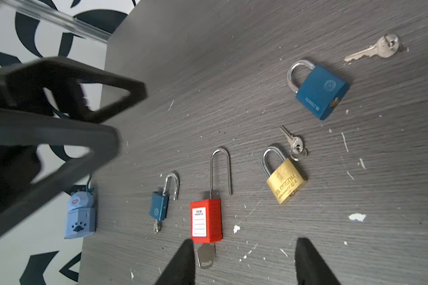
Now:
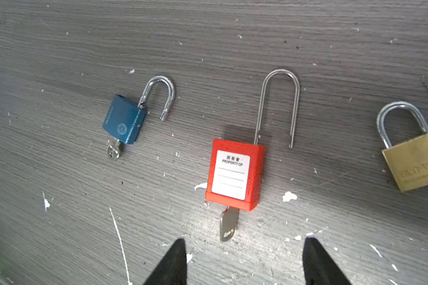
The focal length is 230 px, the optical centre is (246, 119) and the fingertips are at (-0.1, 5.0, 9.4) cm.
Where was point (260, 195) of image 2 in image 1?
[223, 233]
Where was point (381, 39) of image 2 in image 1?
[258, 113]
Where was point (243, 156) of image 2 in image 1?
[202, 208]
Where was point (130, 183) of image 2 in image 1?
[166, 247]
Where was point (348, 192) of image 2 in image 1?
[262, 215]
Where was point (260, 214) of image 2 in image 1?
[225, 246]
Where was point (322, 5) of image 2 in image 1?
[231, 105]
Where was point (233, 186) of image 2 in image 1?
[201, 229]
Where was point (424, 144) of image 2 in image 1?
[281, 169]
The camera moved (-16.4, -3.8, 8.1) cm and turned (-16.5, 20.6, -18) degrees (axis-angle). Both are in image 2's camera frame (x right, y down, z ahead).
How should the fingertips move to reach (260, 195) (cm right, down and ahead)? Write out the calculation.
In image 1: (223, 233)
Lens distortion: small
Corrected for the turn = (223, 233) rotated by (16.5, -20.6, 18) degrees = (113, 142)
Parallax in x = 113 - 260 = -147 px
Pixels from centre = 113 - 246 = -133 px
Depth = (focal length * move right - pixels from centre * move ahead) / parallax = (230 * (-16.4) - (-133) * 8.1) / (-147) = (-3772 - (-1077.3)) / (-147) = -2694.7 / (-147) = 18.3 cm
Right of the camera ~ 1.1 cm
Down from the camera ~ 5.7 cm
From the fingertips = (right, down, depth) - fingertips = (1.1, 5.7, 18.3) - (-0.1, 5.0, 9.4) = (1.2, 0.7, 8.9) cm
If I closed now, would that point be between the fingertips? no
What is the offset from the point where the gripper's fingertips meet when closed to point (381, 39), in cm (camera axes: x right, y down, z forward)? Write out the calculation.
In image 1: (258, 113)
Lens distortion: small
Corrected for the turn = (258, 113) rotated by (16.5, -20.6, 18) degrees = (185, 33)
Parallax in x = 185 - 381 = -196 px
Pixels from centre = 185 - 246 = -61 px
Depth = (focal length * move right - pixels from centre * move ahead) / parallax = (230 * (-16.4) - (-61) * 8.1) / (-196) = (-3772 - (-494.1)) / (-196) = -3277.9 / (-196) = 16.7 cm
Right of the camera ~ 9.8 cm
Down from the camera ~ -5.5 cm
From the fingertips = (right, down, depth) - fingertips = (9.8, -5.5, 16.7) - (-0.1, 5.0, 9.4) = (9.9, -10.5, 7.3) cm
If I closed now, would that point be between the fingertips? no
